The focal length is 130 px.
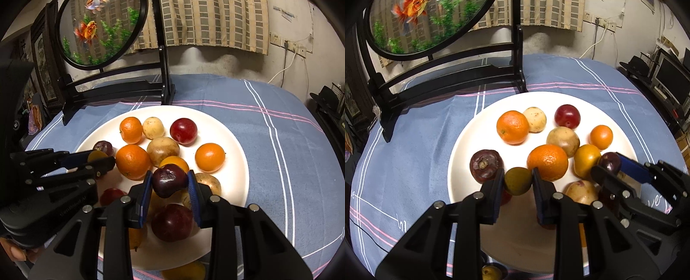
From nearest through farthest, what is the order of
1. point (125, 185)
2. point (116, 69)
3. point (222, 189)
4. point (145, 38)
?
point (222, 189), point (125, 185), point (116, 69), point (145, 38)

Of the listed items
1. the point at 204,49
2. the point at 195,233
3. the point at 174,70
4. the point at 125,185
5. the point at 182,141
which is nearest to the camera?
the point at 195,233

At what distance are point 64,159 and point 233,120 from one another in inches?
10.61

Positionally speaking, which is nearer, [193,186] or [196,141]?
[193,186]

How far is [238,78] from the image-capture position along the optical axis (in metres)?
0.765

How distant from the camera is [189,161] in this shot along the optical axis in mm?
185

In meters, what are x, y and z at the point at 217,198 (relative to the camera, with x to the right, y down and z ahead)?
(0.031, 0.038, 0.077)

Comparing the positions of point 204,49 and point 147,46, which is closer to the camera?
point 147,46

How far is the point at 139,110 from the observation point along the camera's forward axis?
0.816ft

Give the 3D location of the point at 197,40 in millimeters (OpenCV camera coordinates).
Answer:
(157, -586, 606)

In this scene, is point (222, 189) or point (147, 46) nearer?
point (222, 189)

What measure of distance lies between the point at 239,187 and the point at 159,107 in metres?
0.194

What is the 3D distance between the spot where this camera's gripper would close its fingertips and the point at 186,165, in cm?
2.5

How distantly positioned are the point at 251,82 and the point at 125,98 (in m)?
0.394

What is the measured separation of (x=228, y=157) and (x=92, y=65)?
0.378 m

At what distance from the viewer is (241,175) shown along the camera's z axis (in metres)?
0.134

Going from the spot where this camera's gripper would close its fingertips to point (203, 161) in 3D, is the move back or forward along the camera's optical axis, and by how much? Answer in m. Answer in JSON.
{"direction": "forward", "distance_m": 0.023}

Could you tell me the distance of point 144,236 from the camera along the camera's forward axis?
115 millimetres

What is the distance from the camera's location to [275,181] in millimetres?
134

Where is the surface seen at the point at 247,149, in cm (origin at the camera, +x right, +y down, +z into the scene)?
(11.9, 1.3, 18.0)

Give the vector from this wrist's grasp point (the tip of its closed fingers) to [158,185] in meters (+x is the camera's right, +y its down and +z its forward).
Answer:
(-0.012, 0.001, -0.022)

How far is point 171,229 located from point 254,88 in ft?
1.284

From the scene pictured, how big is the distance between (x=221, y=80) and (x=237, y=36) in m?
0.419

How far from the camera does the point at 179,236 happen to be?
92 millimetres

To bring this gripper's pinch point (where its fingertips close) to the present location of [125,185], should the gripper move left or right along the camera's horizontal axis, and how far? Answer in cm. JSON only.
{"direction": "left", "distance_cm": 6.4}

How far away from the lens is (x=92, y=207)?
6.5 cm

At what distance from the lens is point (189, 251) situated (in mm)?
88
